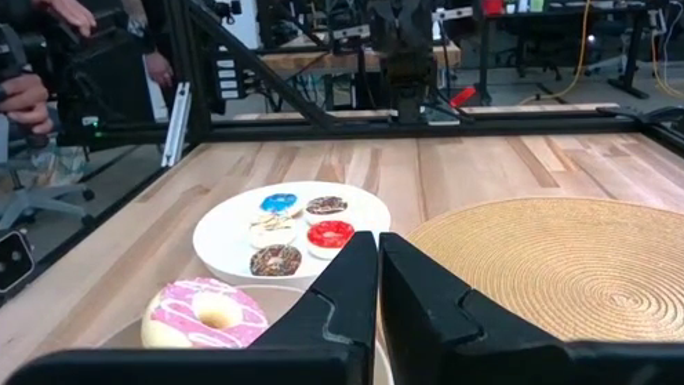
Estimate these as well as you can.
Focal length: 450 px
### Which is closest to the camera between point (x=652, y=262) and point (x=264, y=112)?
point (x=652, y=262)

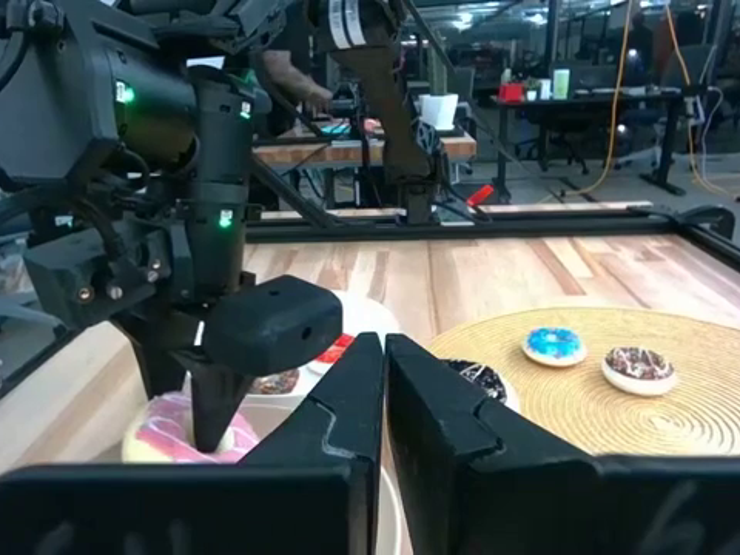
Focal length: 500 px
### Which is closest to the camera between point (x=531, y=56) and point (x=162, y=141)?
point (x=162, y=141)

